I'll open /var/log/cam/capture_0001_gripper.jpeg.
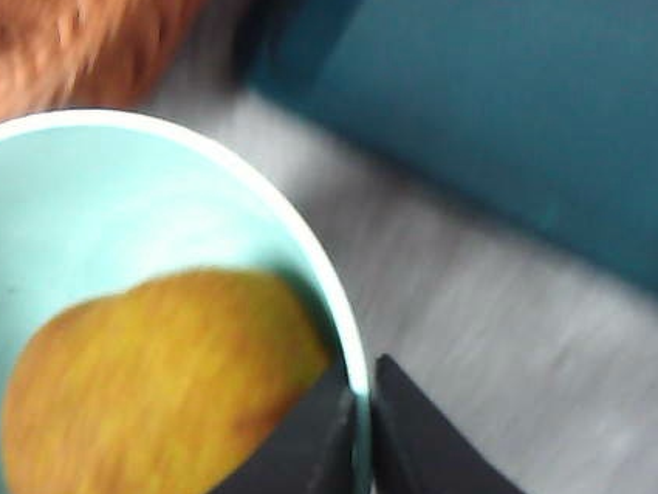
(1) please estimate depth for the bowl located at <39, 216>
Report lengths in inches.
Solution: 6.4 in.
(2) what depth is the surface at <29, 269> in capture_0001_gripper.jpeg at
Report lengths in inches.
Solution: 6.7 in.
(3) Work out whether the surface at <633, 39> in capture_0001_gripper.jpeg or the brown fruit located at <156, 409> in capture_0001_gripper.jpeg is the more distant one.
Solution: The surface at <633, 39> in capture_0001_gripper.jpeg.
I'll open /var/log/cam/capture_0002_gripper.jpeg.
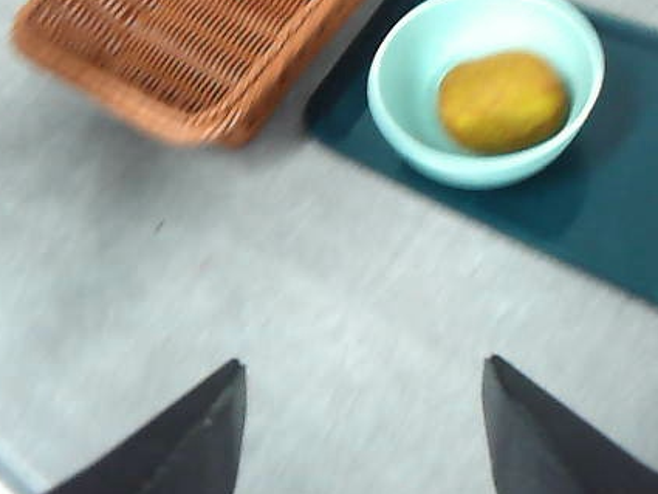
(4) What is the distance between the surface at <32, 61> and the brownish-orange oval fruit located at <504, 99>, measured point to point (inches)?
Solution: 11.6 in.
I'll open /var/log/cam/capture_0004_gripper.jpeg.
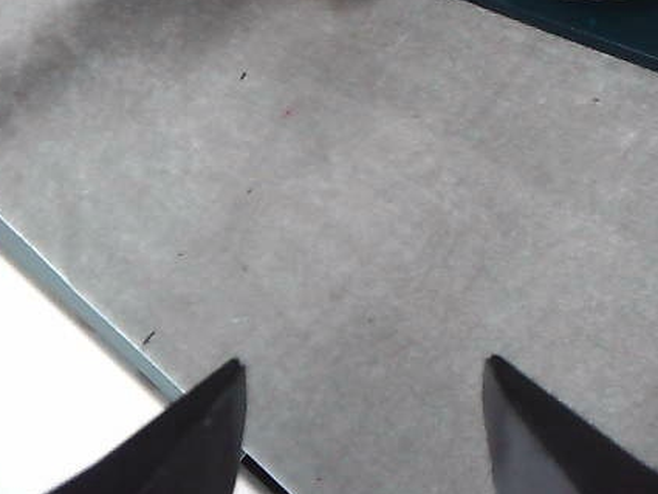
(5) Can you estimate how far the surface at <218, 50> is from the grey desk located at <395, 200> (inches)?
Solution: 6.4 in.
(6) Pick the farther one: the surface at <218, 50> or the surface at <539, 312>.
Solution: The surface at <218, 50>.
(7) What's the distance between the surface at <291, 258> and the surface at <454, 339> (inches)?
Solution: 3.7 in.
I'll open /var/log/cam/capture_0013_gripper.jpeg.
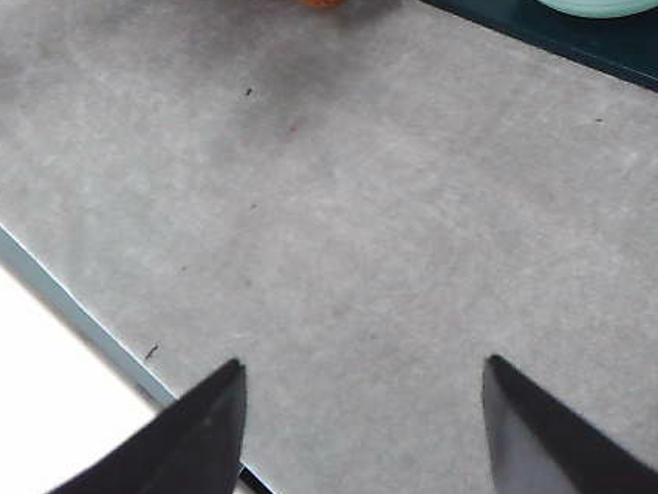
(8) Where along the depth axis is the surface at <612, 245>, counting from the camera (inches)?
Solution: 11.9 in.
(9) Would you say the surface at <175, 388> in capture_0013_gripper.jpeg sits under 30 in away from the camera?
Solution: Yes.
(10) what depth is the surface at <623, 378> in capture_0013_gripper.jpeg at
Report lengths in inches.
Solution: 11.0 in.
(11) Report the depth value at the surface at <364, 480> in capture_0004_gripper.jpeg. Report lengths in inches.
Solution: 11.8 in.
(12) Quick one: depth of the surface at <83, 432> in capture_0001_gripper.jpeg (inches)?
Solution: 5.3 in.
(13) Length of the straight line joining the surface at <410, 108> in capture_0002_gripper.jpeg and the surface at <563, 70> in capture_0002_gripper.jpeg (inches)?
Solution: 3.4 in.
